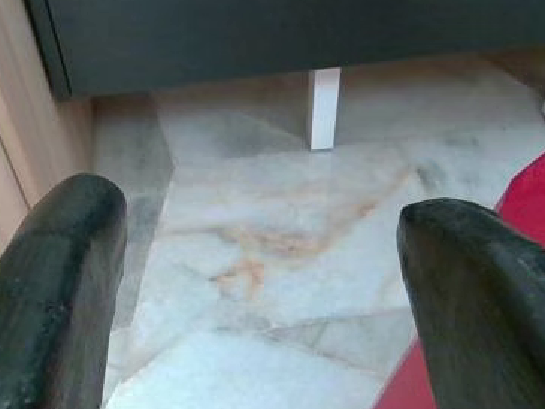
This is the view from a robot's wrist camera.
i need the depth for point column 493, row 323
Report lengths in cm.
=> 7.4 centimeters.
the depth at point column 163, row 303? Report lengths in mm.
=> 759 millimeters.
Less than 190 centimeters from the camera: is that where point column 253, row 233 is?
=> Yes.
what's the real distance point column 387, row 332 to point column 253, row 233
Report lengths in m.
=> 0.222 meters.
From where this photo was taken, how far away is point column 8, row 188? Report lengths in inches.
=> 21.9 inches.
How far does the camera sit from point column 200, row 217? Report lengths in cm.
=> 86.1 centimeters.
